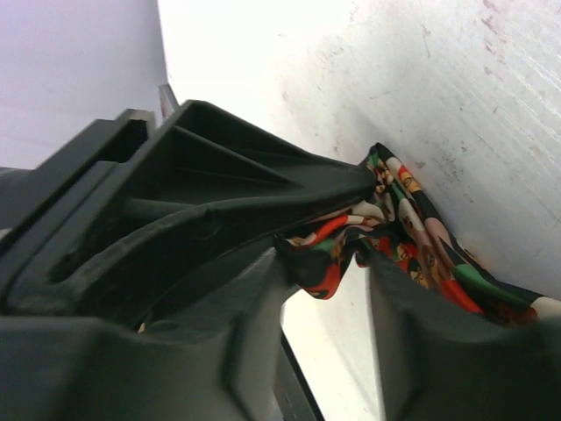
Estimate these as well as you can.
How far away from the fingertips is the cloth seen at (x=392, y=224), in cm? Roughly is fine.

3 centimeters.

